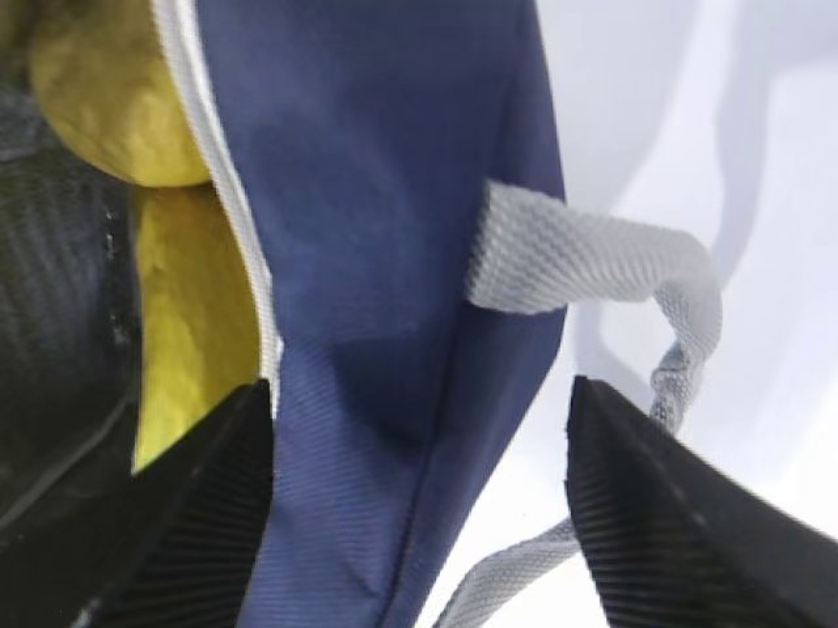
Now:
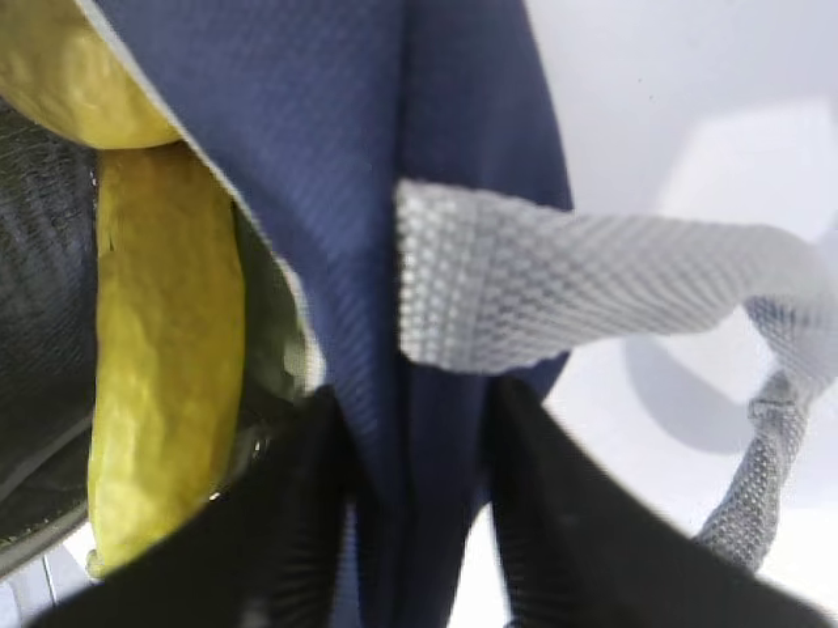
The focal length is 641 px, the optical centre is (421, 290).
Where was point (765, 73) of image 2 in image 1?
[694, 126]
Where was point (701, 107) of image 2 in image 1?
[644, 153]
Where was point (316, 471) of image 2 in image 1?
on the gripper
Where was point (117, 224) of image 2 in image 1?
[163, 248]
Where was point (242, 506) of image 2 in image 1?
on the gripper
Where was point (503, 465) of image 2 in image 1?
on the gripper
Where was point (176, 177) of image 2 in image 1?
[207, 209]
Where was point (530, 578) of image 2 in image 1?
on the gripper
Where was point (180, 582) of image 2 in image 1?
on the gripper
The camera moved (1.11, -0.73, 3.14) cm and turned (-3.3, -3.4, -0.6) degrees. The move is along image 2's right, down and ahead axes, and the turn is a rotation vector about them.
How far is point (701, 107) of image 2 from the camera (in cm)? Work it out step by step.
In image 1: (644, 153)
Lens distortion: small
Corrected for the turn = (644, 153) rotated by (3.3, 3.4, 0.6) degrees = (693, 113)
Disparity in x = 693 − 701 = -8 px, too small to triangulate
Estimated depth ≈ 19.3 cm
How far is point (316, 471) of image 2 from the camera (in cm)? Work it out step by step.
In image 1: it moves with the camera, so can't triangulate
Estimated depth ≈ 8.9 cm
